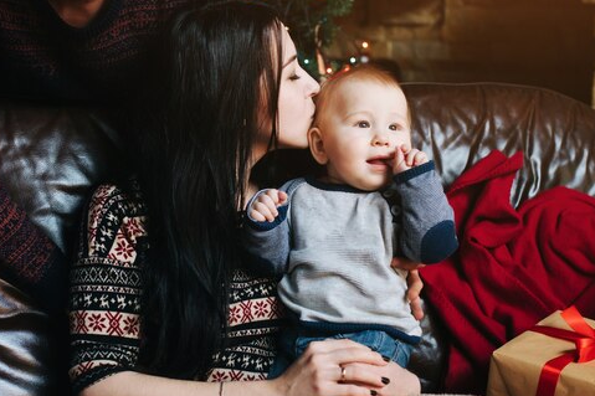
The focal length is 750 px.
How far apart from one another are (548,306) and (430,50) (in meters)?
2.83

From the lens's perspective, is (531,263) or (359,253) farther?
(531,263)

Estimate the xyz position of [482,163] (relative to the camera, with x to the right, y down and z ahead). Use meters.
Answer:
(0.44, -0.08, 1.78)

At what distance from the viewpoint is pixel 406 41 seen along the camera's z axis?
4291 millimetres

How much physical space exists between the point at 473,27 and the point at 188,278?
3.18 metres

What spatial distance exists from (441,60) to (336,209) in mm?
3013

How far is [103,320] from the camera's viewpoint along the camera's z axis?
1262mm

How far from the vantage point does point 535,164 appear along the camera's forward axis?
1.88 m

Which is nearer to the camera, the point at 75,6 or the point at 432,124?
the point at 75,6

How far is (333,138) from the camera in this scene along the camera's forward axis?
1.39 m

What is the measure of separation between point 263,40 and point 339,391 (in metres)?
0.62

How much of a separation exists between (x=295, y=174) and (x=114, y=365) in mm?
573

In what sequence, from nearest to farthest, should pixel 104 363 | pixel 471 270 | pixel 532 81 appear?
pixel 104 363 → pixel 471 270 → pixel 532 81

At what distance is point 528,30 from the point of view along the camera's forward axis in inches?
156

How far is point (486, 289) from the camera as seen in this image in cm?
163

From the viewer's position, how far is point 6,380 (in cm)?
134

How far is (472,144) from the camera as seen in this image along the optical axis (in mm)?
1874

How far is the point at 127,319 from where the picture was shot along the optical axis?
1.29 metres

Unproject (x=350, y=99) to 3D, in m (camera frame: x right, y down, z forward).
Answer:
(0.10, -0.18, 1.38)

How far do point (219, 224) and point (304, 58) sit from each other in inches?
54.2

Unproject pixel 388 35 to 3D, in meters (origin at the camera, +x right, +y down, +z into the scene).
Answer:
(0.52, -0.93, 4.33)

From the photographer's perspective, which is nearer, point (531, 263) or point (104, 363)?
point (104, 363)

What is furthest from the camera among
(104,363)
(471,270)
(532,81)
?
(532,81)
